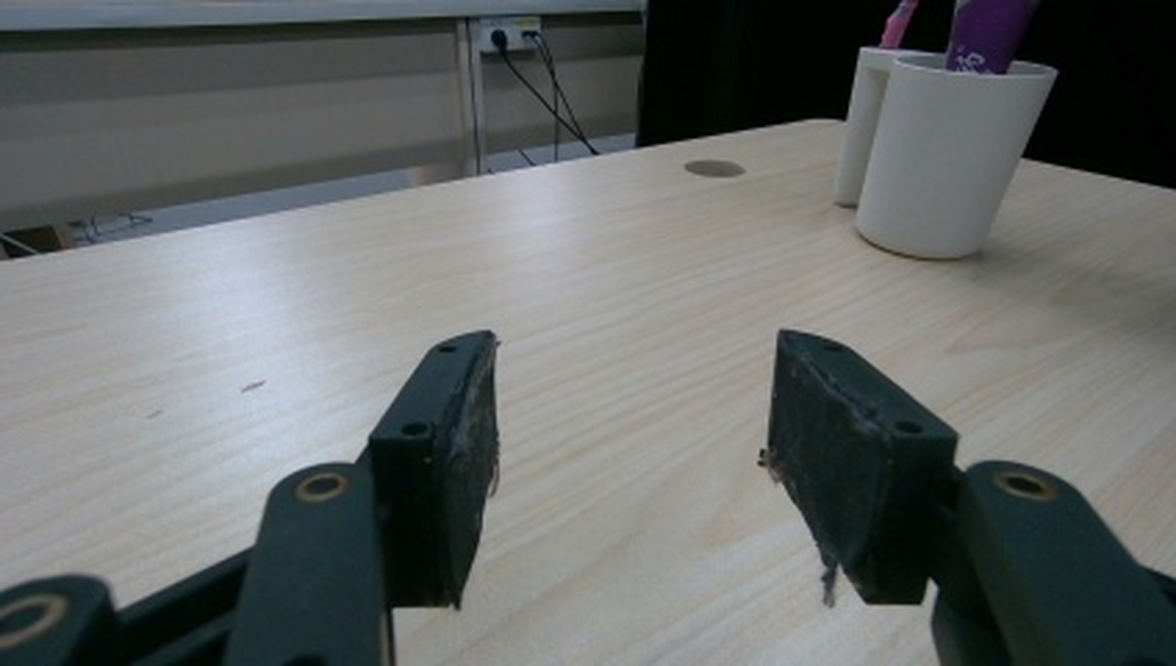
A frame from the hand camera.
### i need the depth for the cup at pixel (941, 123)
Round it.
about 30 cm

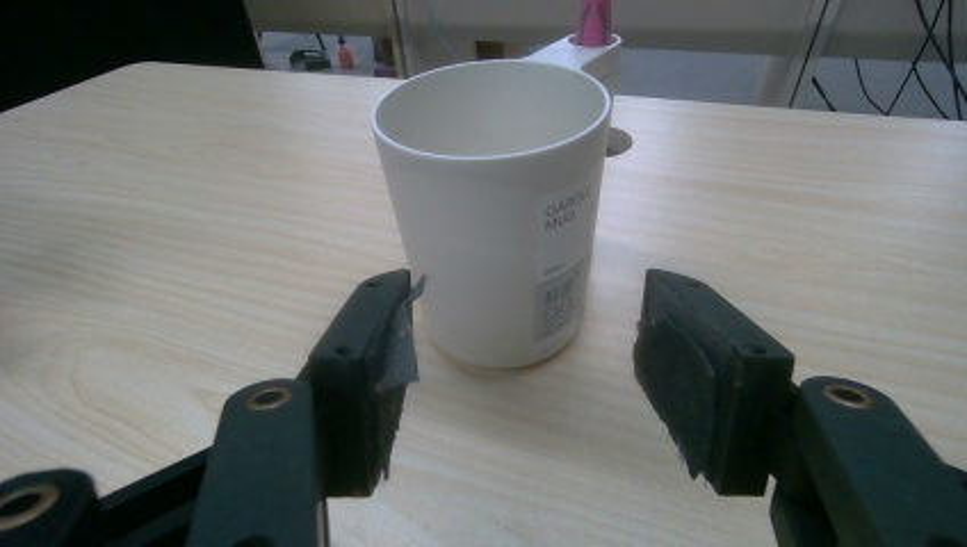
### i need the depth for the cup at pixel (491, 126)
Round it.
about 19 cm

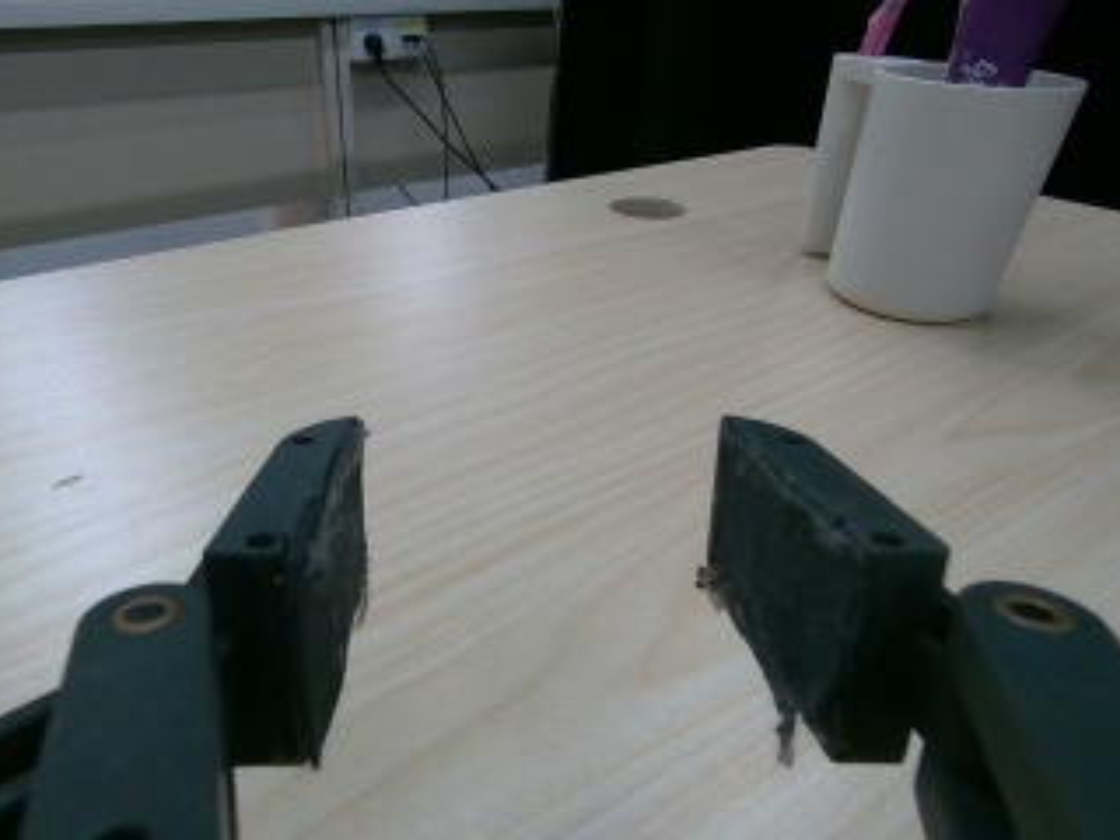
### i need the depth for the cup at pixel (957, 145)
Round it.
about 29 cm

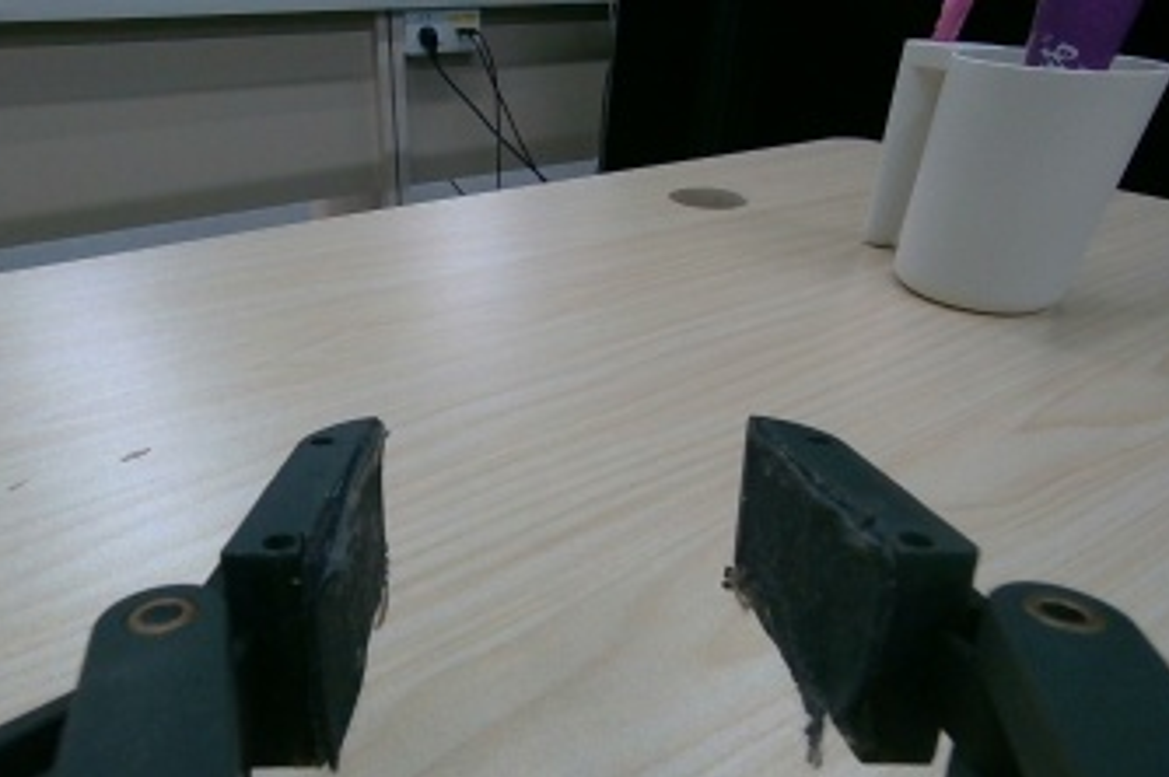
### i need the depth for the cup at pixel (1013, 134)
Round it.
about 29 cm

